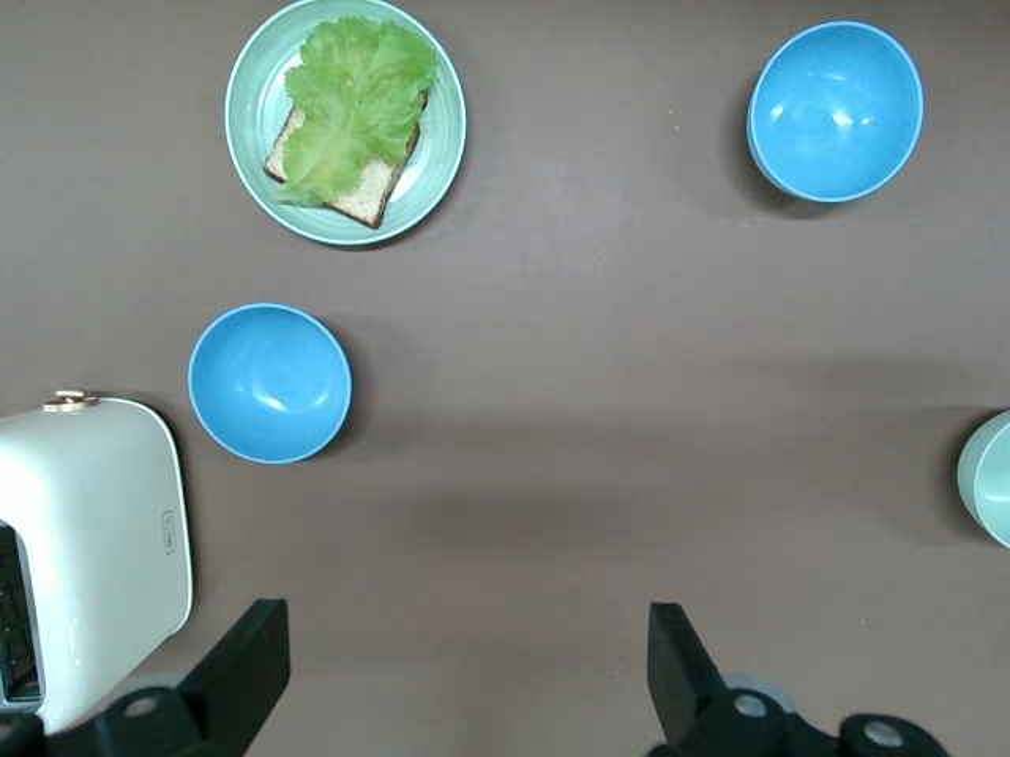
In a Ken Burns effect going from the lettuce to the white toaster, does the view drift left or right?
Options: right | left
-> left
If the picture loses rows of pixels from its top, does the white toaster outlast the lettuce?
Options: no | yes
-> yes
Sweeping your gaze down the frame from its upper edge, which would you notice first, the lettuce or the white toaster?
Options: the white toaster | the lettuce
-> the lettuce
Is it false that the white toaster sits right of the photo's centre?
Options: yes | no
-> yes
